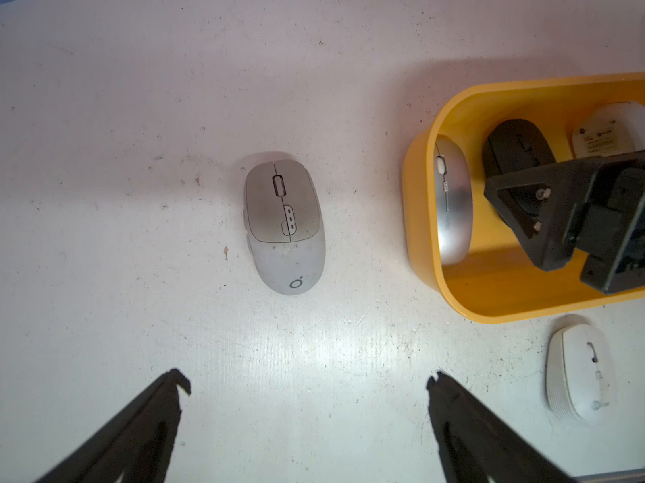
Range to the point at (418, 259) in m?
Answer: 0.238m
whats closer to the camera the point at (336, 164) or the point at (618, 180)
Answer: The point at (618, 180)
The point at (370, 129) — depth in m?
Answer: 0.252m
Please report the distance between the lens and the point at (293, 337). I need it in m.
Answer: 0.251m
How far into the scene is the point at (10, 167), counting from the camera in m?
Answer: 0.198m
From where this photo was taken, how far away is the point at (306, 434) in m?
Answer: 0.259m
